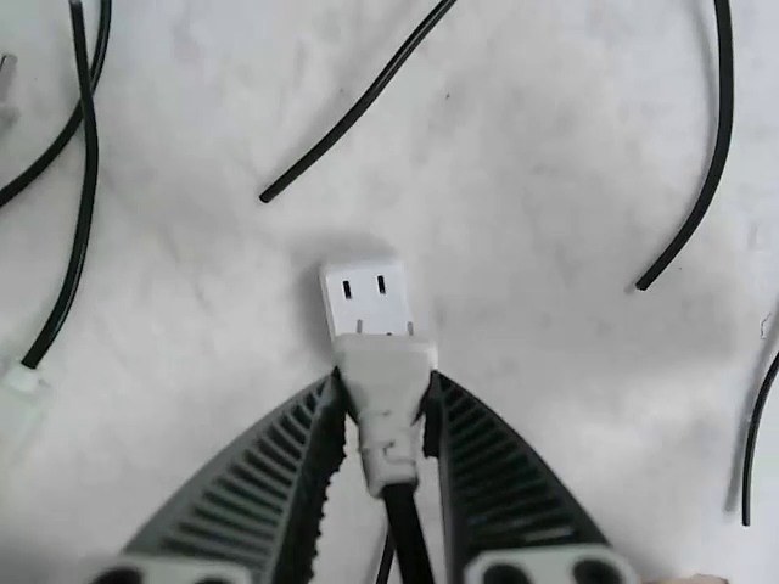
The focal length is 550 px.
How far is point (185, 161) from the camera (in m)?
0.204
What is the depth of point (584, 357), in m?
0.234
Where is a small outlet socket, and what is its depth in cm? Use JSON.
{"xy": [363, 298], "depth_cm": 21.4}
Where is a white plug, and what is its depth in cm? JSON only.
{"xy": [380, 428], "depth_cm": 11.2}
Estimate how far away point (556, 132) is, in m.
0.214
